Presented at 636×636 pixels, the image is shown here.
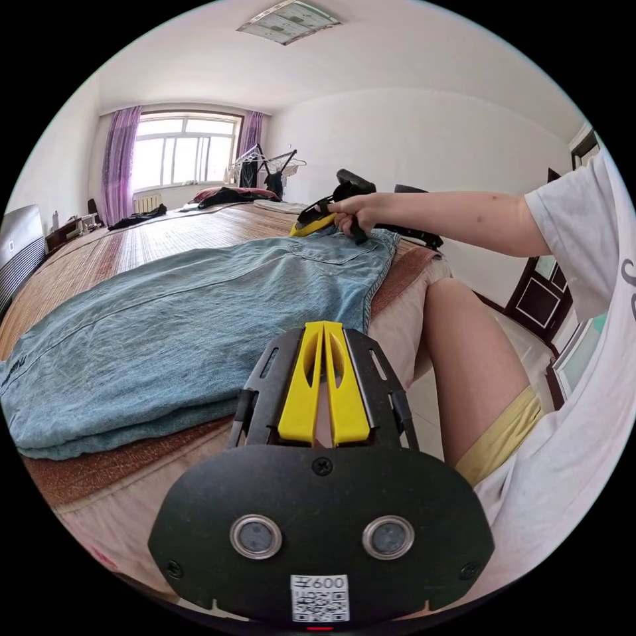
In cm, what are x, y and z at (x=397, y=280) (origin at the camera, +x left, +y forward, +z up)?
(-24.8, 55.6, 11.8)

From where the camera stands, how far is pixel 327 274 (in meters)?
0.476

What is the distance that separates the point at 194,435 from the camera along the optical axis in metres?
0.154

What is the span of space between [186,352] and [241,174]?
16.108ft

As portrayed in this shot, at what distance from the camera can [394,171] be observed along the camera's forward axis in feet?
9.126

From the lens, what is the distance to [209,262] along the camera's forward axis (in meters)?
0.461

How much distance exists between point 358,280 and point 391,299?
0.100 m

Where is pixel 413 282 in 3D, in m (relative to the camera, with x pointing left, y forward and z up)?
(-0.318, 0.579, 0.120)

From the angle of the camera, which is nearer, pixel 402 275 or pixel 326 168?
pixel 402 275

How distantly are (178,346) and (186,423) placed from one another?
4.82 inches

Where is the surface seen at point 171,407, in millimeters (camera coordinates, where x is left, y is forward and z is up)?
(154, 150, -91)

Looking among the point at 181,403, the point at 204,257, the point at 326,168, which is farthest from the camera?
the point at 326,168

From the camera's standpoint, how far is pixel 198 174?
141.76 inches

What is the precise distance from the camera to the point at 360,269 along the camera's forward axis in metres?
0.516

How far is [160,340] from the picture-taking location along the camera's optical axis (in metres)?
0.233

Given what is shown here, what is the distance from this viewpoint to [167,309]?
289 mm

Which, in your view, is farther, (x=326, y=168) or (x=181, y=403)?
(x=326, y=168)

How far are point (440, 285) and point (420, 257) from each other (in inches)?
7.43

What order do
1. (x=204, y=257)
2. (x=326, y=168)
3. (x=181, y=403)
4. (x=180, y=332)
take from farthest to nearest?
(x=326, y=168)
(x=204, y=257)
(x=180, y=332)
(x=181, y=403)

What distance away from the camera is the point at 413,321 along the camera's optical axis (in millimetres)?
507

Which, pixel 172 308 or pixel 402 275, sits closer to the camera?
pixel 172 308

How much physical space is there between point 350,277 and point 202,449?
0.465m

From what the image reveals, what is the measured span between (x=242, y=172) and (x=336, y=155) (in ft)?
7.010
